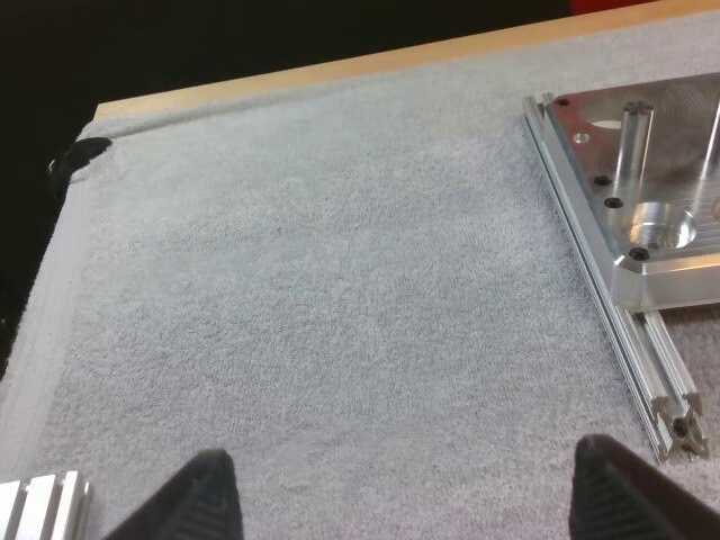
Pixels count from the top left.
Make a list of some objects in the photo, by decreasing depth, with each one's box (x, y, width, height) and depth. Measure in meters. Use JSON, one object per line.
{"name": "machined aluminum plate", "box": [544, 73, 176, 239], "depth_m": 0.419}
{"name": "machined aluminum plate", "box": [0, 471, 90, 69], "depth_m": 0.362}

